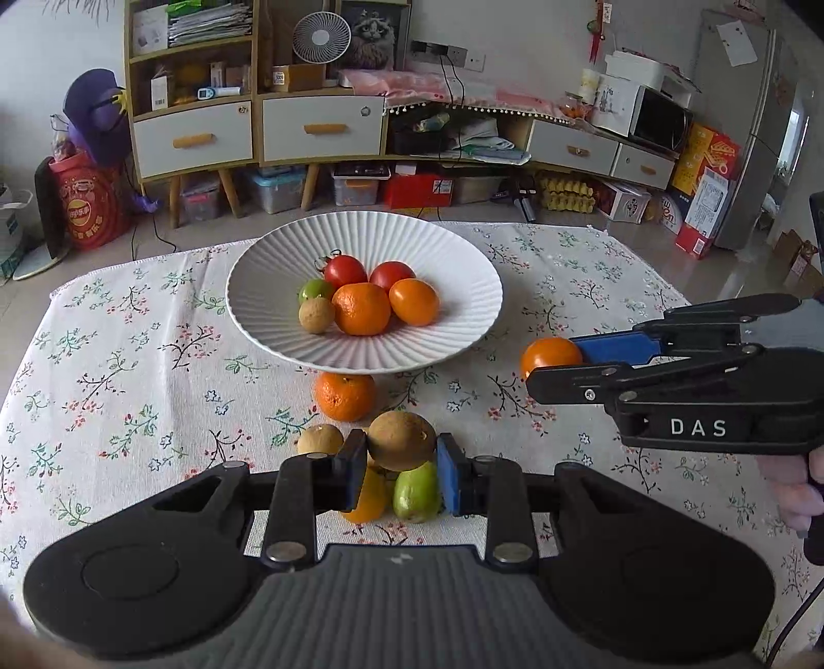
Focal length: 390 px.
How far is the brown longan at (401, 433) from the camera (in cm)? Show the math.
Actual size ≈ 2.5 cm
Endpoints: (398, 410), (407, 470)
Size in pixels = √((407 − 398)² + (470 − 410)²) = 61 px
Distance from the camera = focal length × actual size / size in pixels = 390 × 2.5 / 61 = 16.0 cm
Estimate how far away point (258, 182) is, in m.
1.07
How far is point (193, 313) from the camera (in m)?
0.30
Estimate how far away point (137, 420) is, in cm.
21.7
